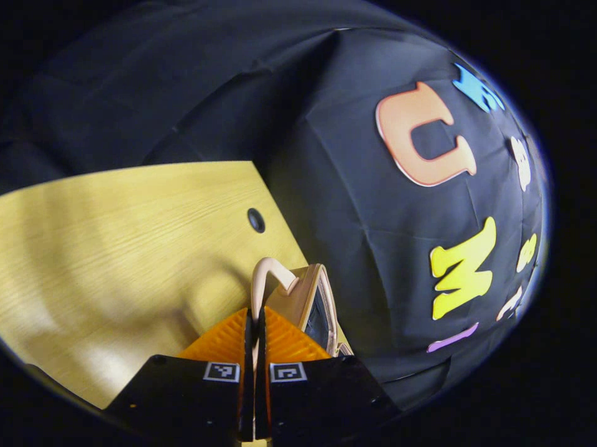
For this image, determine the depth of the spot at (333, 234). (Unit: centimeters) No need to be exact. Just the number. 49
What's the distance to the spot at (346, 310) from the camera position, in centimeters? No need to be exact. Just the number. 56
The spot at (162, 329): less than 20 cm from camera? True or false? true
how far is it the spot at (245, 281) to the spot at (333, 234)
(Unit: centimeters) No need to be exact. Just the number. 30
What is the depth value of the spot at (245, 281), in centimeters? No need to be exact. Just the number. 24
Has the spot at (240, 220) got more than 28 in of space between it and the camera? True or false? false
